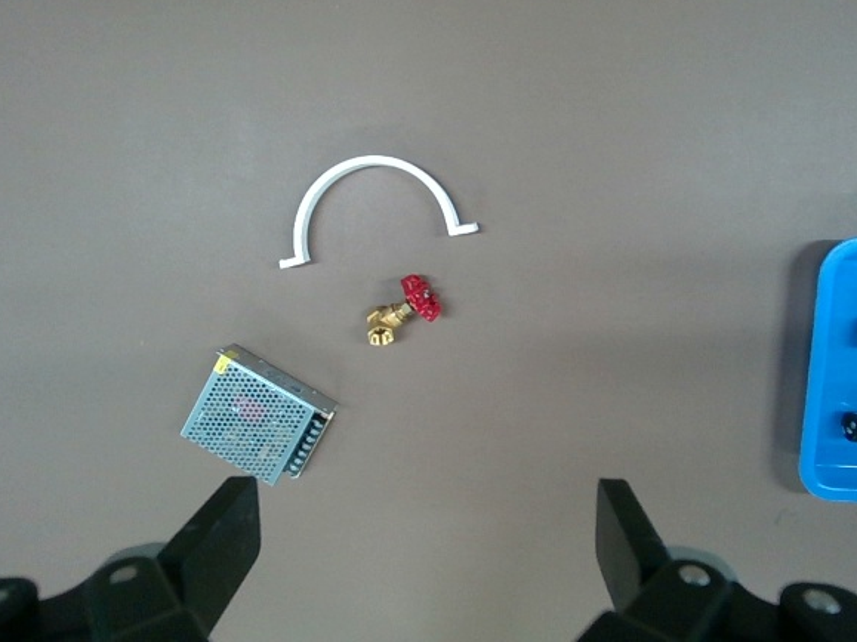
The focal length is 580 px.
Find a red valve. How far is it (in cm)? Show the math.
Location: (418, 290)
Edge pixels: (407, 275), (433, 318)
Span in the image = √((433 − 407)² + (318 − 275)²) = 50 px
True span ≈ 4.9 cm
Depth = focal length × true span / span in the image = 580 × 4.9 / 50 = 56.8 cm
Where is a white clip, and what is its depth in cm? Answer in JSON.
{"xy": [302, 221], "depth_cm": 56.8}
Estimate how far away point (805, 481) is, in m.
0.568
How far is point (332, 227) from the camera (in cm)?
58.5
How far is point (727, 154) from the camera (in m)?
0.560
